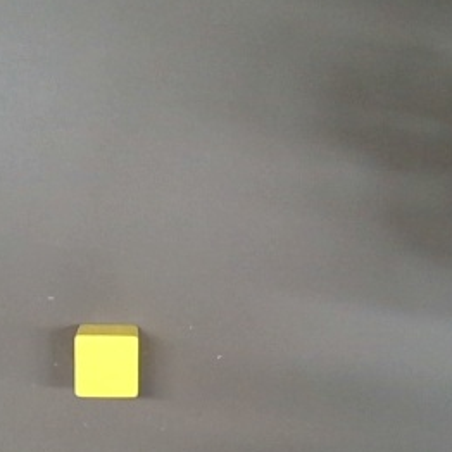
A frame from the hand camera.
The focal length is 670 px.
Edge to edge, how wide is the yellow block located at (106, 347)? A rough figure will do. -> 5 centimeters
